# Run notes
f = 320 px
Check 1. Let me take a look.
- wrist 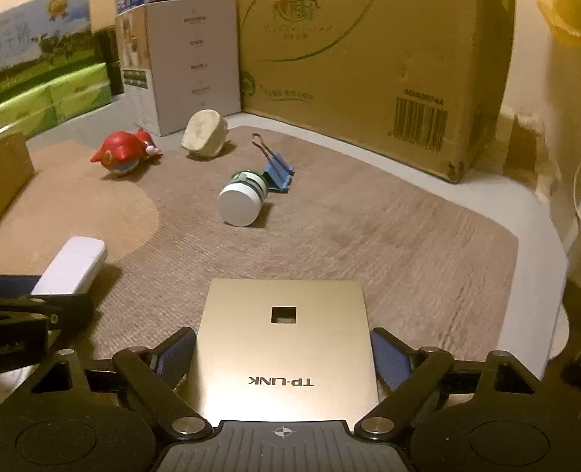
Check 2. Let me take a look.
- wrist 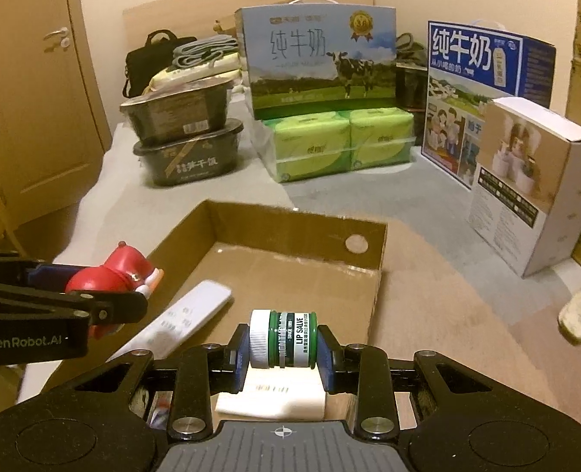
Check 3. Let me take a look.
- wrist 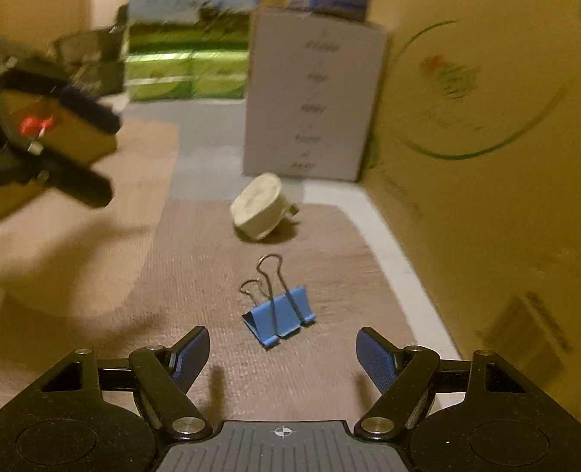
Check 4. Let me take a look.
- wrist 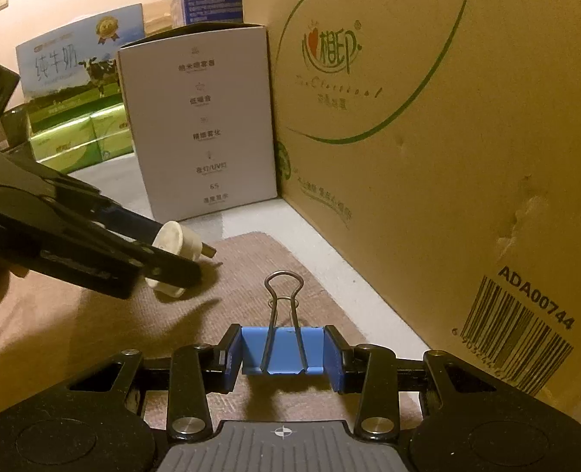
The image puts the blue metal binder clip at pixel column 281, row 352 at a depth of 5.0 inches.
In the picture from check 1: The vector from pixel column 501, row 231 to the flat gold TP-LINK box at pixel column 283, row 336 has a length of 8.3 inches.
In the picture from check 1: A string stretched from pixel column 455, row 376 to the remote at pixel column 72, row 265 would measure 7.9 inches.
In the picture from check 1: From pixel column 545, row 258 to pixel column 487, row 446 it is 9.8 inches.
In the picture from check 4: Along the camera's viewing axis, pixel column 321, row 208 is 10.2 inches out.
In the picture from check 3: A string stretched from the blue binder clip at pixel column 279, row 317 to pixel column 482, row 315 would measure 5.1 inches.
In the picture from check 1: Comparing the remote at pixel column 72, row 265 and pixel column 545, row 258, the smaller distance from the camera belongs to the remote at pixel column 72, row 265.
